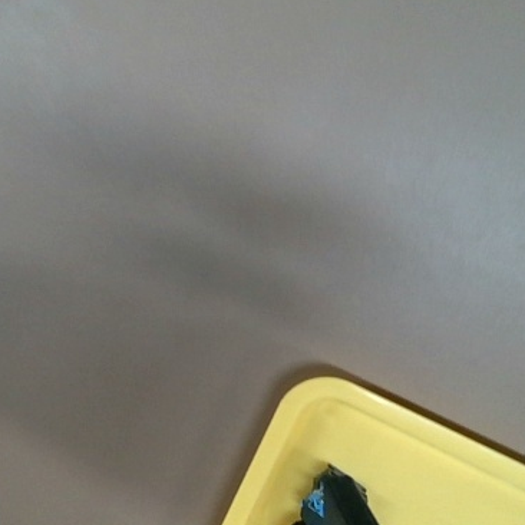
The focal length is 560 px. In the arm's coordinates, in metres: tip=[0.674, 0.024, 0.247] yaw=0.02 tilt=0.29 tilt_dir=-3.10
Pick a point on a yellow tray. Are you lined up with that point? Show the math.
Yellow tray: at (443, 489)
Going straight down, the gripper lands at: (279, 325)
Gap right in the image ≈ 0.117 m
Gap up in the image ≈ -0.113 m
Image right, in the arm's axes = (cos(yaw), sin(yaw)) = (cos(0.02), sin(0.02)) = (1.000, 0.020)
Image up, in the arm's axes = (-sin(yaw), cos(yaw)) = (-0.020, 1.000)
Move = gap right × image right + gap up × image up = 0.117 × (1.000, 0.020) + (-0.113) × (-0.020, 1.000) = (0.119, -0.111) m
New position = tip + move = (0.674, 0.024) + (0.119, -0.111) = (0.793, -0.087) m
Length of the move = √(0.119² + (-0.111)²) = 0.163 m
Lined up (within 0.02 m)? 0.163 ≥ 0.02, so no
